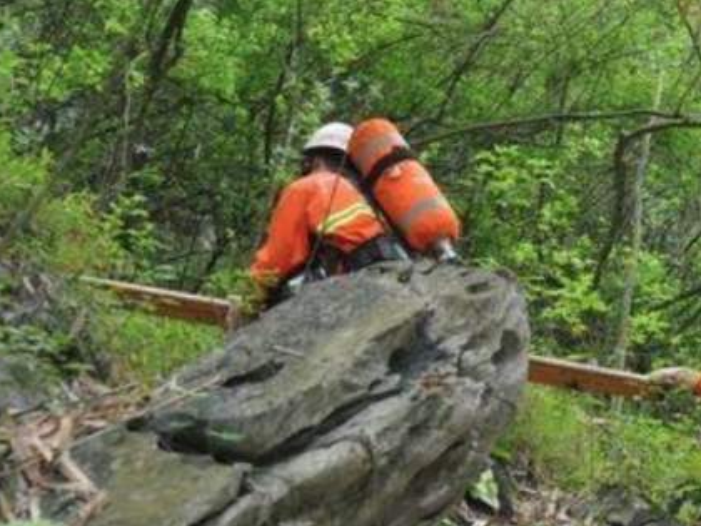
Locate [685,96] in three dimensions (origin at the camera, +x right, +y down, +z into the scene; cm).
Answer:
(275, -137, 1202)

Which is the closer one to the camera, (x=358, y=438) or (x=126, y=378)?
(x=358, y=438)

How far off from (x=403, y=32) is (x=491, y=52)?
79 centimetres

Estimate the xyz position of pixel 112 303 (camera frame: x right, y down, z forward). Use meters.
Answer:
(-1.05, 0.18, 6.59)

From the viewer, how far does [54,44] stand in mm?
10162

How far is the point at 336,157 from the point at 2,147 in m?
1.67

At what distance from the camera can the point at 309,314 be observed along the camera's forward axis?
17.2 feet

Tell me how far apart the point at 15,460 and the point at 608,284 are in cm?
983

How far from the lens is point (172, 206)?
1222 cm

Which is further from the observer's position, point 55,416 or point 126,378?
point 126,378

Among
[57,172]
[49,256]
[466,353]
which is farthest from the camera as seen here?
[49,256]

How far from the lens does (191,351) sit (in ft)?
21.9

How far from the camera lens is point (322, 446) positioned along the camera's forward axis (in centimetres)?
447

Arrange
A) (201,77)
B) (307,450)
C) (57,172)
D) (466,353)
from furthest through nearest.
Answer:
(201,77) > (466,353) > (307,450) > (57,172)

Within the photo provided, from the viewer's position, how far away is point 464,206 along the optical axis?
1244 centimetres

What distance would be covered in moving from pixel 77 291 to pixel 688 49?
7542 mm

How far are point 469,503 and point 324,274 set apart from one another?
1.51 m

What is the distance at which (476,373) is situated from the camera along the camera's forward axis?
525cm

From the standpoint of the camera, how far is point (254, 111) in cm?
1181

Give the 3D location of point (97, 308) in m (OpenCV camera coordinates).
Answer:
(-1.05, 0.19, 6.23)

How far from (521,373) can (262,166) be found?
6.70 m

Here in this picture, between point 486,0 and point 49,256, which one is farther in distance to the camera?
point 486,0

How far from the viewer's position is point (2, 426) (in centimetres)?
425
